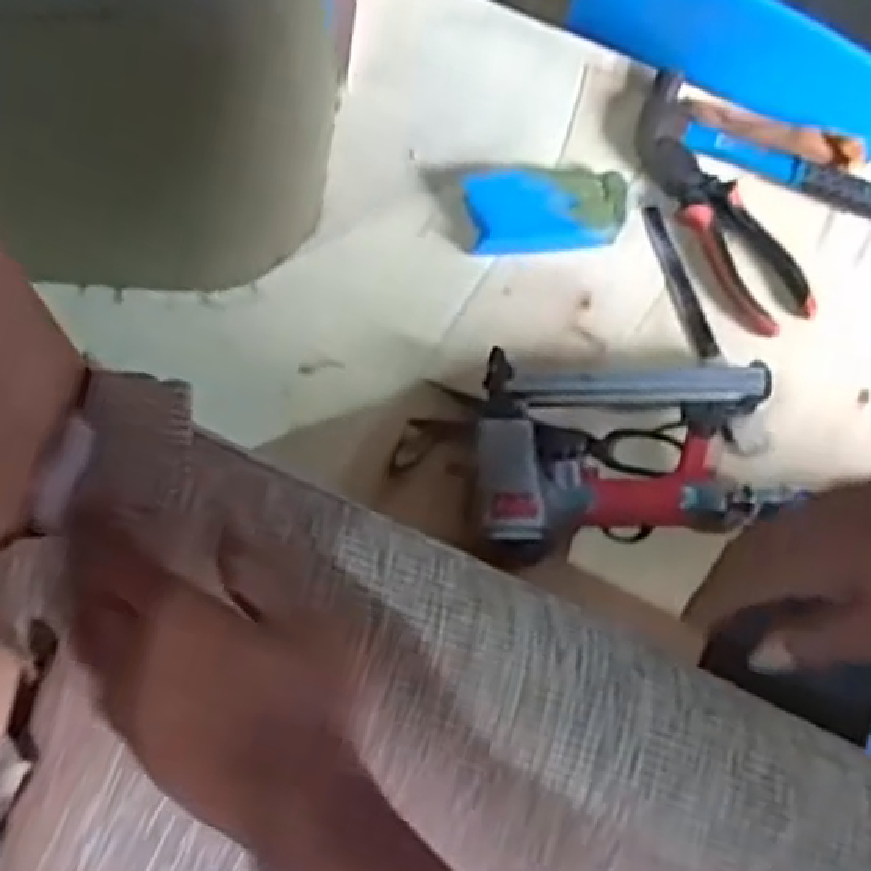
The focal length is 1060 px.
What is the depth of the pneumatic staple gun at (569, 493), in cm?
72.9
